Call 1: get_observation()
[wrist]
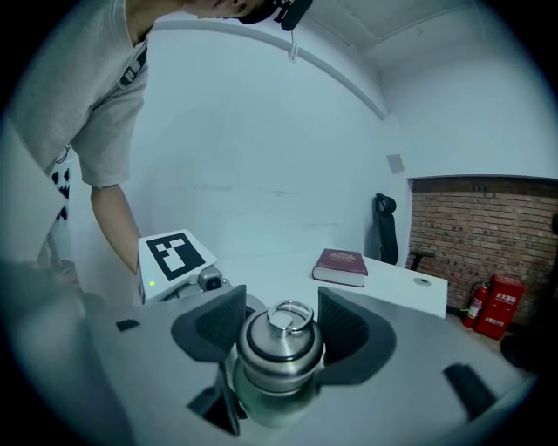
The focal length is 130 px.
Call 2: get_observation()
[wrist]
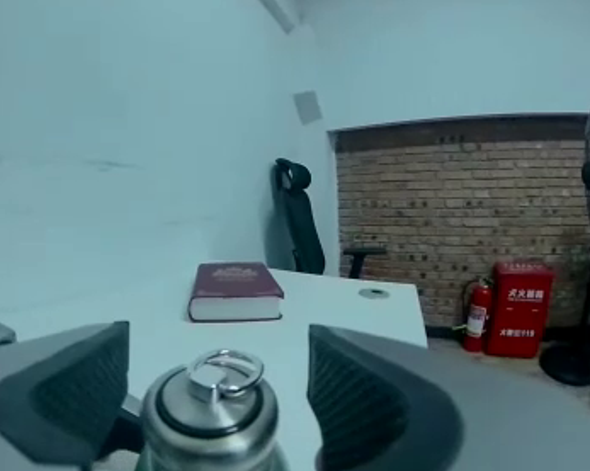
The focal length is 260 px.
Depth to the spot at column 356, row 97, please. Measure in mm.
1657
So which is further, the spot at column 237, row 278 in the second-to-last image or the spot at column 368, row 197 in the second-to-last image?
spot at column 368, row 197 in the second-to-last image
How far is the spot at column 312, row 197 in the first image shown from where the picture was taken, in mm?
691
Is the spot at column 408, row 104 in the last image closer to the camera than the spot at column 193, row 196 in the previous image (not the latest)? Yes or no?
No.
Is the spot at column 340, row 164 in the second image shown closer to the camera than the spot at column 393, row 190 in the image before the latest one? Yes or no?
No.
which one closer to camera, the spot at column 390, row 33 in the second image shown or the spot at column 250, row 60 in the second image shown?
spot at column 250, row 60 in the second image shown
